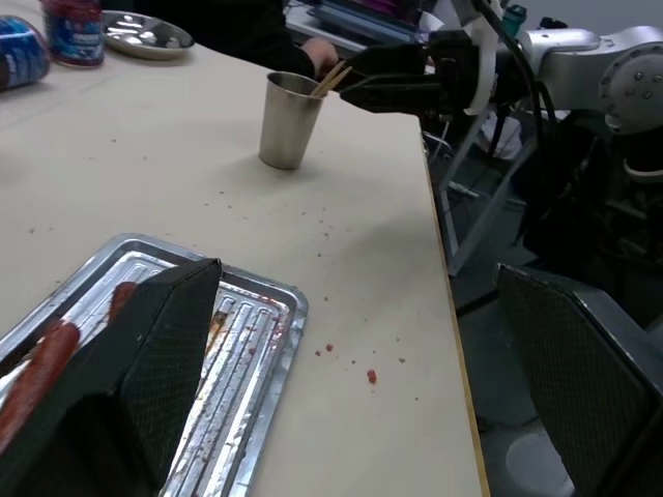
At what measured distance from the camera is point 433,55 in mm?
313

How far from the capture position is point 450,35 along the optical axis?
12.04 inches

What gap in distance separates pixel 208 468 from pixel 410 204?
1.138 ft

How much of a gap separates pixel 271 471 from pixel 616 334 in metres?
0.176

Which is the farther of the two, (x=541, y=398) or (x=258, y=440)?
(x=258, y=440)

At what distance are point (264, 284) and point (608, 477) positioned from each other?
228 millimetres

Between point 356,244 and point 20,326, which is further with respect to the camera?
point 356,244

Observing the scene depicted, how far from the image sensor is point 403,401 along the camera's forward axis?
0.252 meters

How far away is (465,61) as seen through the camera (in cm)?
30.0

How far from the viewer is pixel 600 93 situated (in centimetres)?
31.4

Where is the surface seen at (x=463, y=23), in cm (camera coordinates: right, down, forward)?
(10.1, -16.9, 30.0)

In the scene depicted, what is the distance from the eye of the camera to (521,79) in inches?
12.54

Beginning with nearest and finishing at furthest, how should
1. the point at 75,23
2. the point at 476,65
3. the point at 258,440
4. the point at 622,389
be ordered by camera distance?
the point at 622,389 < the point at 258,440 < the point at 476,65 < the point at 75,23

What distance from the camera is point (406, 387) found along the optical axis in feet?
0.856

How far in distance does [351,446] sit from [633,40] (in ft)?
1.130

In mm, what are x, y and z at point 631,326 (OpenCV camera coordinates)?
(50, 13, 66)

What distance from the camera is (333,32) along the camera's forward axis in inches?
48.40

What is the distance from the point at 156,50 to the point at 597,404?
0.647m

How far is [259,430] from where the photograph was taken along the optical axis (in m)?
0.203

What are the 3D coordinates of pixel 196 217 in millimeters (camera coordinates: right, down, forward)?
(-105, -26, 329)

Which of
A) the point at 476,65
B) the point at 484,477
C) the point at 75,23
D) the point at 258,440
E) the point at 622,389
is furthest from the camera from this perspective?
the point at 75,23

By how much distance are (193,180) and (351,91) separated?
0.162m

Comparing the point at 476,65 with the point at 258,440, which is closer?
the point at 258,440
